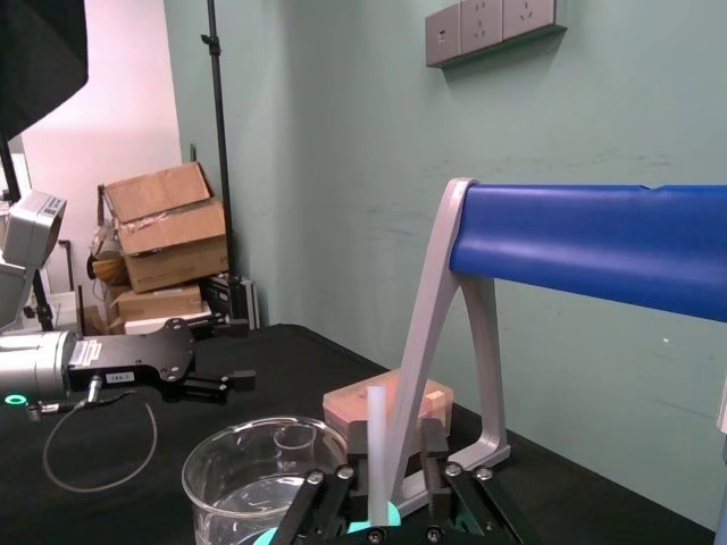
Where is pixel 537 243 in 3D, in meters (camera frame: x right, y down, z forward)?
(0.112, -0.024, 0.296)

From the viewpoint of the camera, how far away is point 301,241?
144.1cm

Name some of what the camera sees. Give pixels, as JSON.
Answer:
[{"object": "tilted stirring rod", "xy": [375, 443]}]

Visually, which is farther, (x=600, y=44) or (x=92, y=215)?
(x=92, y=215)

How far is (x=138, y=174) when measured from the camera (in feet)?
7.862

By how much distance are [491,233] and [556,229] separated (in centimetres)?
5.0

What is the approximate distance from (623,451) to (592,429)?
5.1 cm

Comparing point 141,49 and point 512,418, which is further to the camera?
point 141,49

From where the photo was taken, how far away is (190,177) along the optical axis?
69.80 inches

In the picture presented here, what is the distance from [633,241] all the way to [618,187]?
35 millimetres

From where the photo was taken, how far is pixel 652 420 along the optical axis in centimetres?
63.2

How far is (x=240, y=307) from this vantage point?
124.8 centimetres

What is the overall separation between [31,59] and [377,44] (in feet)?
2.656

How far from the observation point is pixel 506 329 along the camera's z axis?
2.687ft

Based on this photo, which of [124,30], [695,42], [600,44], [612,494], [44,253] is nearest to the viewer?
[44,253]

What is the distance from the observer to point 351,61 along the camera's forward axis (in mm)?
1075

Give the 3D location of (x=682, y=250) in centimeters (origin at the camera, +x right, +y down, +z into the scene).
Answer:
(16.4, -1.5, 23.1)

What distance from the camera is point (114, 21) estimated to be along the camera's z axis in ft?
7.265
